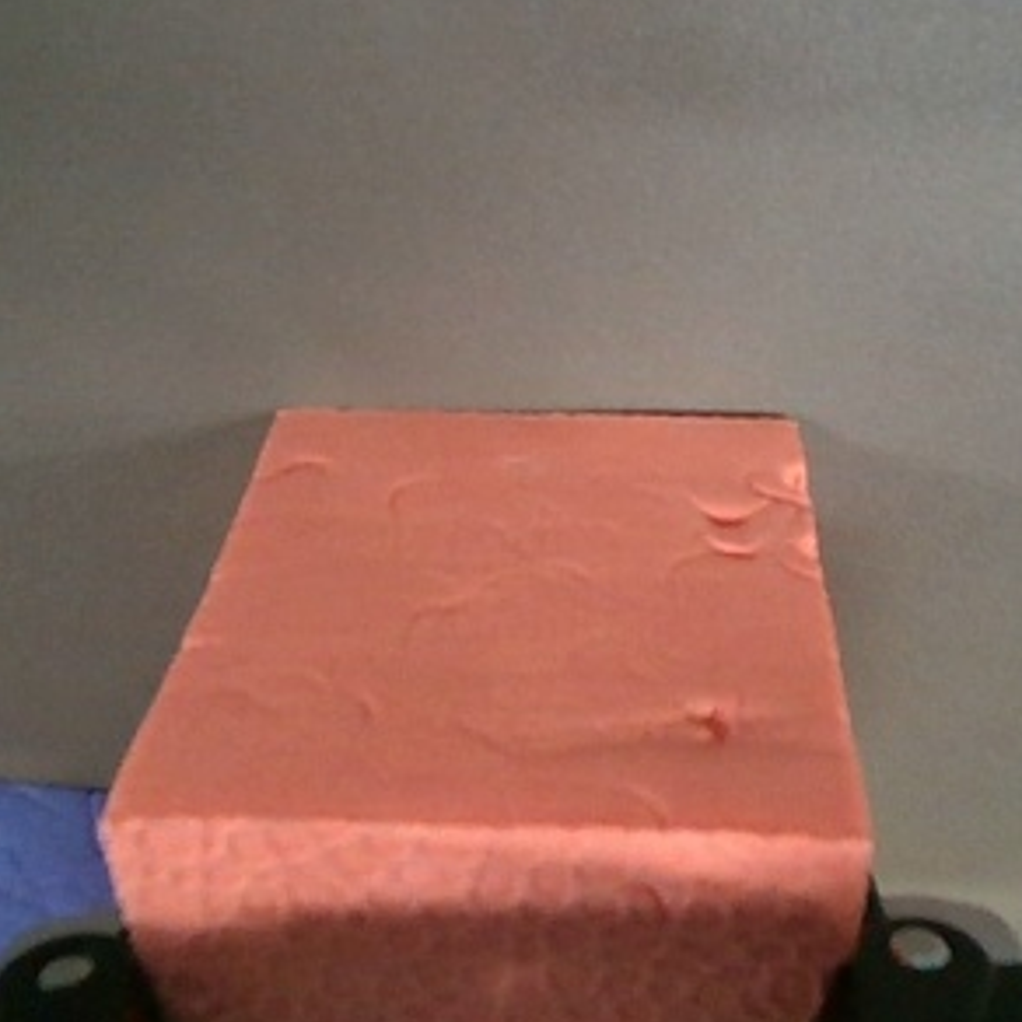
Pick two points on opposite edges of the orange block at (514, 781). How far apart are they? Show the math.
Actual size ≈ 5.7 cm
Endpoints: (117, 779), (859, 784)
Apparent size = √((859 - 117)² + (784 - 779)²) = 742 px
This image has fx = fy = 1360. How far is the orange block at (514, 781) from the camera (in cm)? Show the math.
Depth = focal length × actual size / apparent size = 1360 × 5.7 / 742 = 10.4 cm
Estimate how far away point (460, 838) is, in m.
0.099
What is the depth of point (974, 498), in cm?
16.2
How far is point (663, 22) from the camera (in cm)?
13.6
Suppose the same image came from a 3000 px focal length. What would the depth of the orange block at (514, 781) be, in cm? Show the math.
Depth = focal length × actual size / apparent size = 3000 × 5.7 / 742 = 23.0 cm
